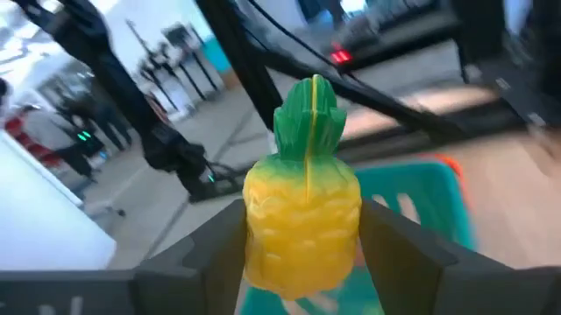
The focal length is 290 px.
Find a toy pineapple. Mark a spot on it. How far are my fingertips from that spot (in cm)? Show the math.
Where the fingertips would meet: pixel (305, 207), depth ≈ 10.9 cm
Toy pineapple: pixel (301, 187), depth ≈ 9.4 cm
Ahead = object depth - fingertip depth = 9.4 - 10.9 = -1.5 cm
Right of the fingertips ≈ -0.3 cm
Down from the fingertips ≈ -0.9 cm
Straight-line distance = sqrt(ahead^2 + right^2 + down^2) = sqrt((-1.5)^2 + (-0.3)^2 + (-0.9)^2) = 1.8 cm
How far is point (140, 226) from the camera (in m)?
2.340
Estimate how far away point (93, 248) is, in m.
2.201
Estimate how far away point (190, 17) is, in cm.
438.7
